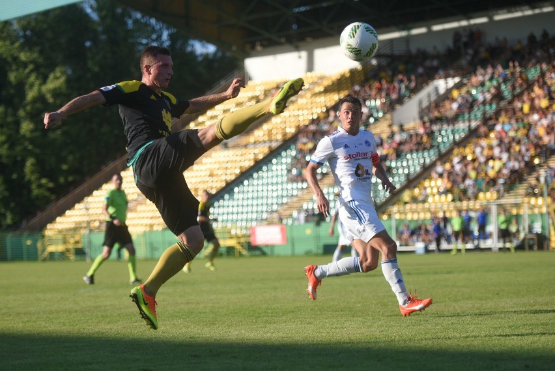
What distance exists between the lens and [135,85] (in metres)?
6.62

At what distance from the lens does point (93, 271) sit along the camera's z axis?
1530cm

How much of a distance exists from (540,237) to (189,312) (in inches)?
876

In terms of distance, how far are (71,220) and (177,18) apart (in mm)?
12342

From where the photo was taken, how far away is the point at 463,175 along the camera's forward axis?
30.8m

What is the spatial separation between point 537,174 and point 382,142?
305 inches

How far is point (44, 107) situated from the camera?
4675cm

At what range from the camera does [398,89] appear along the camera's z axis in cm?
3828

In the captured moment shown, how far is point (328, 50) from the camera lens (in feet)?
143

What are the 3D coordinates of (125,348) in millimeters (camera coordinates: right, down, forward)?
(-1225, 1312, 6047)

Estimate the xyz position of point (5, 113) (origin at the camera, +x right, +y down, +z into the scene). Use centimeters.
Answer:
(-1656, -436, 4572)

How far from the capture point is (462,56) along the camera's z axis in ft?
125

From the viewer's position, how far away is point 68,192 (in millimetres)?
45312

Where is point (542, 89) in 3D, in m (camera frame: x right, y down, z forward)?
(11.37, -4.10, 32.16)

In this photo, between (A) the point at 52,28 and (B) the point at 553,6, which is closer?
(B) the point at 553,6

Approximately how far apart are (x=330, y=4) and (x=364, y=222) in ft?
110

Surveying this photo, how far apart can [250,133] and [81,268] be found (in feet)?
58.2

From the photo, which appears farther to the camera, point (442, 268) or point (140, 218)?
point (140, 218)

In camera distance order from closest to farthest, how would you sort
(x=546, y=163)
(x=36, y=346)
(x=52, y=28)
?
(x=36, y=346) < (x=546, y=163) < (x=52, y=28)

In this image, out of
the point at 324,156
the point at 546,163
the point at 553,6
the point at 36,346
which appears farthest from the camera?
the point at 553,6

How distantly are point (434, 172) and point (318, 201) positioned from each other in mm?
24925

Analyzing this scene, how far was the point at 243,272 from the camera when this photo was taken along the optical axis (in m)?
19.7

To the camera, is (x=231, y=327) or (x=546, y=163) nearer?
(x=231, y=327)
